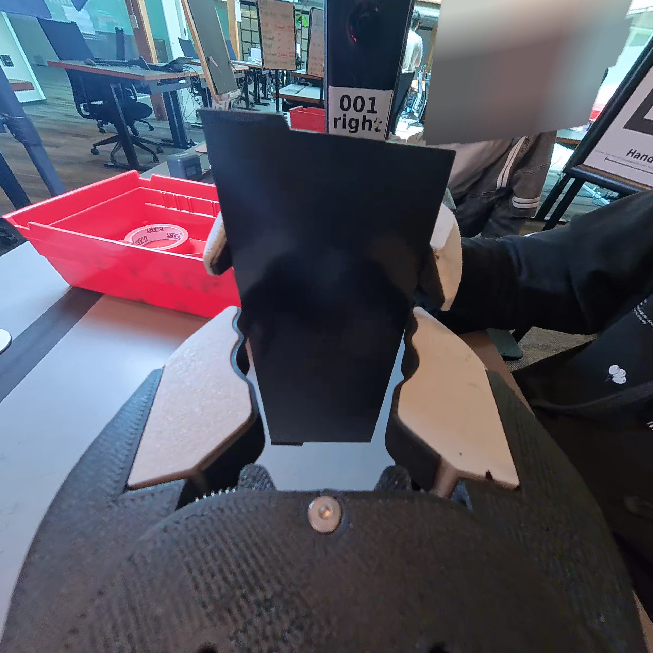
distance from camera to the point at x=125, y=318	0.36 meters
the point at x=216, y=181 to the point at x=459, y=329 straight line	0.39 meters
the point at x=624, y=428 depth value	0.25 meters
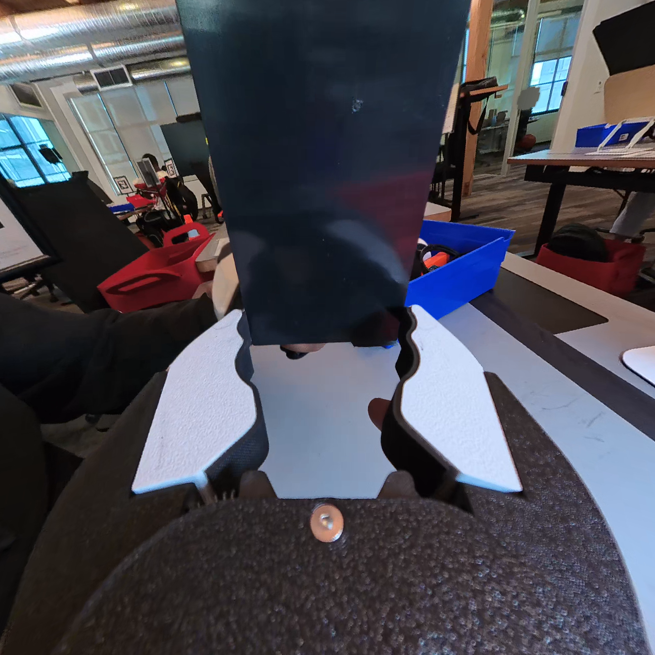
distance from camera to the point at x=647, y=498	0.22 meters
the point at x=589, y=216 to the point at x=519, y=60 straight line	3.21 meters
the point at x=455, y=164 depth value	3.00 meters
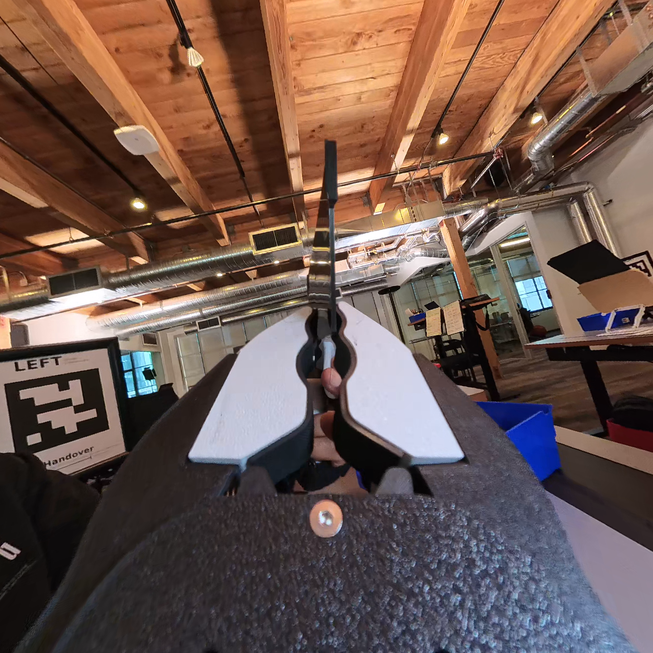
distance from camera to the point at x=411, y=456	0.06 meters
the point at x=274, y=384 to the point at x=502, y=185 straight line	5.56 meters
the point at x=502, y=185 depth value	4.33 meters
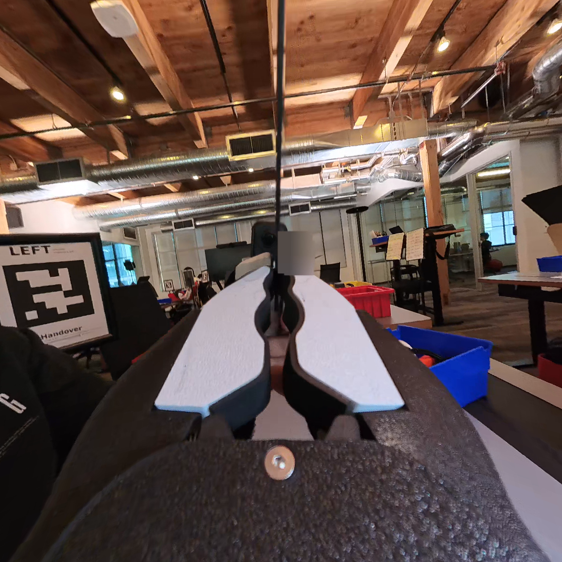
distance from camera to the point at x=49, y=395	0.34 meters
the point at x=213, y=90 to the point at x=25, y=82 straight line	1.90 meters
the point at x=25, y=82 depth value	2.42 meters
